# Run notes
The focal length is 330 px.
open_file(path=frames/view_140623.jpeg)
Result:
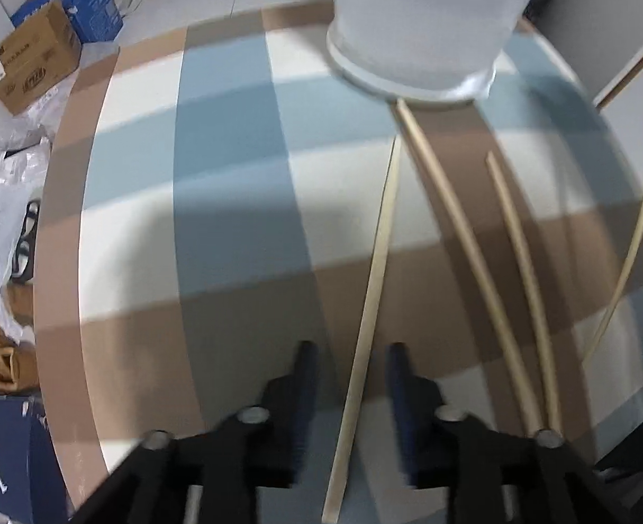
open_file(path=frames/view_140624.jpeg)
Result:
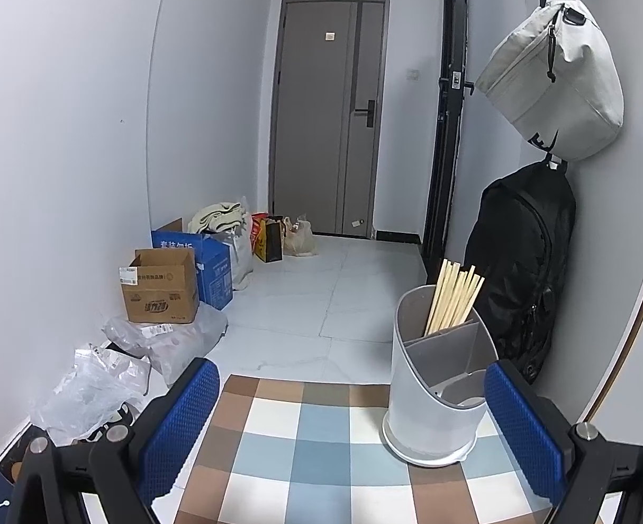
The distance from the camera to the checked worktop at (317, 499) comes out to 25.9 cm.
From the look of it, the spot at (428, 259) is 208.8 cm from the camera.
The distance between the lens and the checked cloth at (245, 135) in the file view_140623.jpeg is 16.7 cm.
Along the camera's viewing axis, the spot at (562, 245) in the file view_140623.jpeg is 14.9 cm out.
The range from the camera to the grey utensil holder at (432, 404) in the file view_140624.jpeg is 25.7 cm.
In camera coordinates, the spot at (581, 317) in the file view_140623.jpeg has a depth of 13.6 cm.
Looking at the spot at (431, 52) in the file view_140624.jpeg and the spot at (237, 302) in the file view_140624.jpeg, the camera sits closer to the spot at (237, 302) in the file view_140624.jpeg.
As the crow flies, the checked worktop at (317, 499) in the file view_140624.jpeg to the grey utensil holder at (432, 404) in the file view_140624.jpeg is 15.0 cm.
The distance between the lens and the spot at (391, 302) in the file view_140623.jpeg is 14.0 cm.
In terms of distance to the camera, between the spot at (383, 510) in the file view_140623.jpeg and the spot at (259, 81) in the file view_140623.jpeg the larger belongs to the spot at (259, 81) in the file view_140623.jpeg.
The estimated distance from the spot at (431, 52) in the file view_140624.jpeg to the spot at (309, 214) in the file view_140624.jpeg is 164.6 cm.
